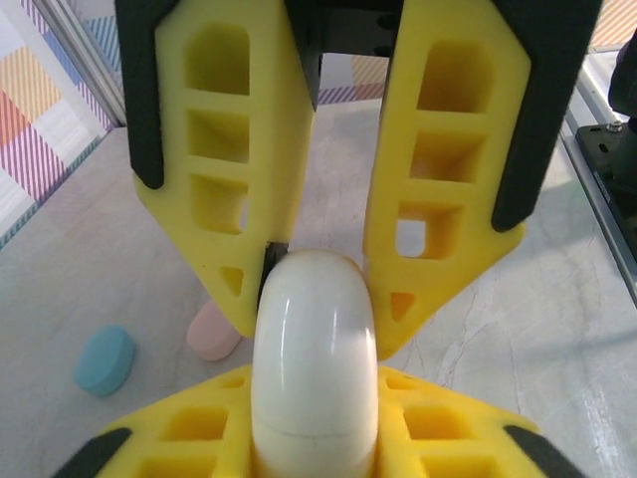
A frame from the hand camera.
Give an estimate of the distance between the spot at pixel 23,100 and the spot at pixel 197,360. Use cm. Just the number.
54.4

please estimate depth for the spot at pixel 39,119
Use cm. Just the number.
62.5

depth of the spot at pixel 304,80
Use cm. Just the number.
8.4

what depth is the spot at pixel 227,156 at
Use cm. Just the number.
7.9

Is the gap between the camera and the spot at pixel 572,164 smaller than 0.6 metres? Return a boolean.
true

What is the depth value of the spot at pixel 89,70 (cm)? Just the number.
70.1

